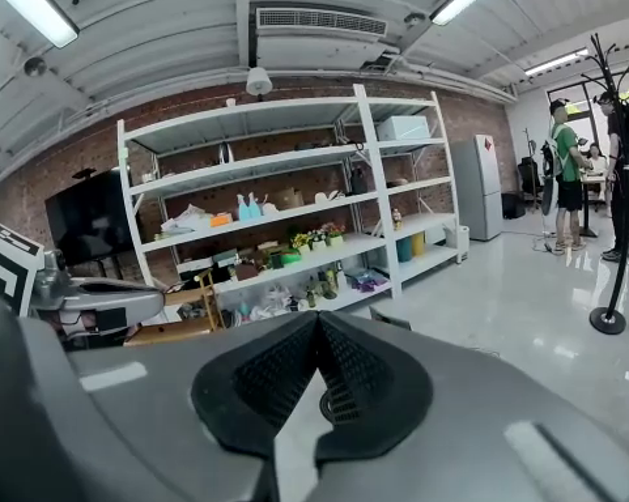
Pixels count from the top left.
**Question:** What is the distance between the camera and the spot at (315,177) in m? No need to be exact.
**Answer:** 1.9 m or so.

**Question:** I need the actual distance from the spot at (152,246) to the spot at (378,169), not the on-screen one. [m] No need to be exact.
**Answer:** Roughly 1.8 m.

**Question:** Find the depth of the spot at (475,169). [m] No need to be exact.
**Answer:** It's about 2.0 m away.

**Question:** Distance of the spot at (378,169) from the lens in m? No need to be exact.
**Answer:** The depth is 1.4 m.

